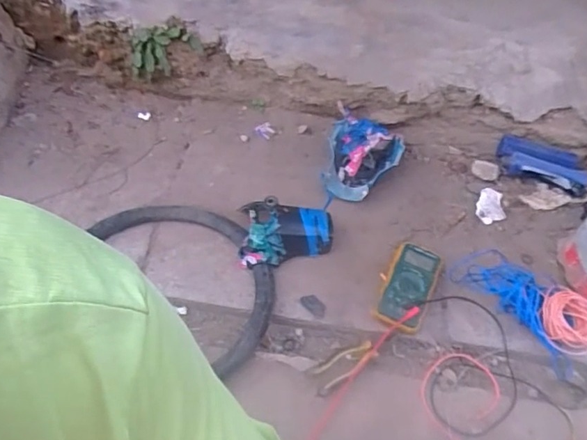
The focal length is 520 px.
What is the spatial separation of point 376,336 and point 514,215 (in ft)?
1.664

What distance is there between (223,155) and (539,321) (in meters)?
0.826

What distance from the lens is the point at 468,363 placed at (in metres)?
1.009

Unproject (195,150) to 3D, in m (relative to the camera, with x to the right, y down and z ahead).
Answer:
(-0.258, -0.182, 1.352)

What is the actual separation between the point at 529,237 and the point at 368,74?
56.2cm

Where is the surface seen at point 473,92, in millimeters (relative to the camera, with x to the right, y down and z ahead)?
(463, -326, 1336)

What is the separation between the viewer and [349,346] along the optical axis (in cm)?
101.3

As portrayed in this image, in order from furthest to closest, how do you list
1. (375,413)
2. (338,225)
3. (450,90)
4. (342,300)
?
(450,90) → (338,225) → (342,300) → (375,413)

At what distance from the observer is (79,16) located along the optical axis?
133.1cm

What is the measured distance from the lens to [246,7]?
1343 millimetres

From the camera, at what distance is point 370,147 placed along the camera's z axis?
125.3cm

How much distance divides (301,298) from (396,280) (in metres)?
0.199

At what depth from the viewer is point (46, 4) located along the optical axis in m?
1.355

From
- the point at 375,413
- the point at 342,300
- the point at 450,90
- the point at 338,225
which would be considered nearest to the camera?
the point at 375,413

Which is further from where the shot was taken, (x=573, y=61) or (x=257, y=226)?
(x=573, y=61)

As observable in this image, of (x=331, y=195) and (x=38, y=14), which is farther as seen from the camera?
(x=38, y=14)

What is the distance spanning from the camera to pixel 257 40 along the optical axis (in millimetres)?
1343

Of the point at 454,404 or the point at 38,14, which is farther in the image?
the point at 38,14

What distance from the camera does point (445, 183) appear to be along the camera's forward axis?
1336 millimetres

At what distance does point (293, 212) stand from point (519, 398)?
56.6 cm

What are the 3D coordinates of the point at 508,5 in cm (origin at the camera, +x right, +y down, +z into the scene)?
(57.8, -57.6, 140.2)

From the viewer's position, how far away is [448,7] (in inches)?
55.86

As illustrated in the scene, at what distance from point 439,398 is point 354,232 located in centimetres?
39.4
